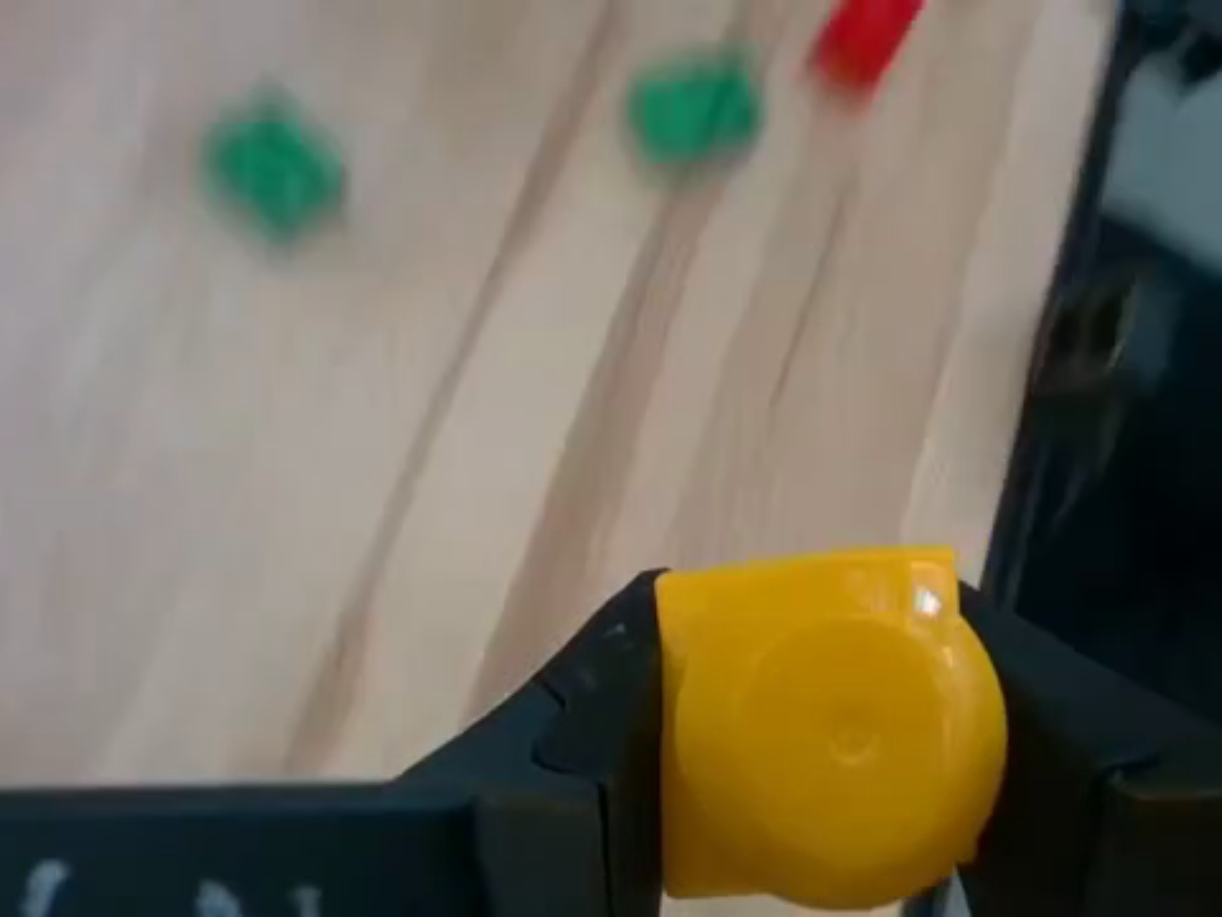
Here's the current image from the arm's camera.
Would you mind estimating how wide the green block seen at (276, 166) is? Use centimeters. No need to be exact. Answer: Something like 5 cm.
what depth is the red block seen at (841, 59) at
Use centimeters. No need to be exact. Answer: Roughly 36 cm.
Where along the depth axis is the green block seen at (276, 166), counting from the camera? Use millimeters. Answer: 269 mm from the camera.
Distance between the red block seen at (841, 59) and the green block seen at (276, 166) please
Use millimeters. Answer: Looks like 236 mm.
